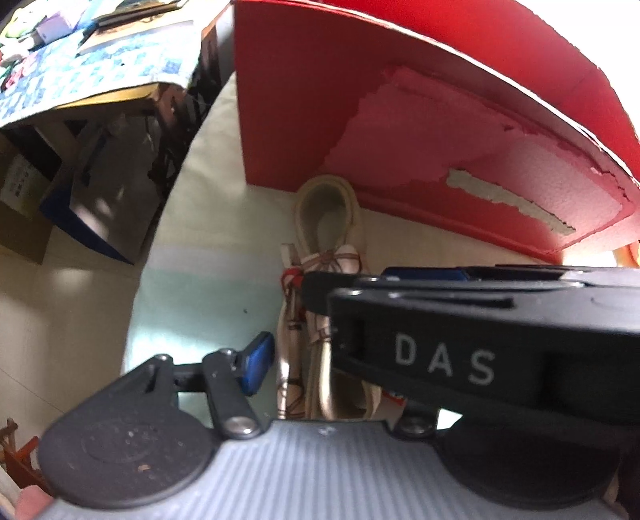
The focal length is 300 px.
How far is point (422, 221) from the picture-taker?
196 mm

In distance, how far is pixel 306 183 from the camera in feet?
0.54

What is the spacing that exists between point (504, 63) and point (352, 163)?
22.4cm

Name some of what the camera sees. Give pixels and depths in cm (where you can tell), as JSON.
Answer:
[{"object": "blue cloth", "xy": [100, 68]}, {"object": "big red cardboard box", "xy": [400, 120], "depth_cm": 10.7}, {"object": "floor", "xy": [60, 300]}]

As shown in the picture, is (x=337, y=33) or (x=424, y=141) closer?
(x=337, y=33)

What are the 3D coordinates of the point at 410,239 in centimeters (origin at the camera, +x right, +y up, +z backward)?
(5.7, 2.0, -19.6)

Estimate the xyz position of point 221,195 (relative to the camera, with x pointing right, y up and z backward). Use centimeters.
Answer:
(-7.0, 4.8, -18.4)

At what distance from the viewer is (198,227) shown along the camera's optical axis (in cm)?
17.7

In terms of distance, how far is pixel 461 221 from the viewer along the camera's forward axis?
0.598ft

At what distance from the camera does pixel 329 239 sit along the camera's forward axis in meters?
0.17

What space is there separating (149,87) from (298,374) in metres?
0.30

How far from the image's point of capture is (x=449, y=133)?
0.11m

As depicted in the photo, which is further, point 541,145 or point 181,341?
point 181,341

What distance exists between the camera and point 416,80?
0.276 ft

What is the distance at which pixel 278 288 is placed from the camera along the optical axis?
0.17m

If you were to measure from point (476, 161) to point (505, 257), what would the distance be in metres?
0.12

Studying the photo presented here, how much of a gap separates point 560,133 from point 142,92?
1.119 feet

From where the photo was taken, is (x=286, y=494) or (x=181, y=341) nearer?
(x=286, y=494)
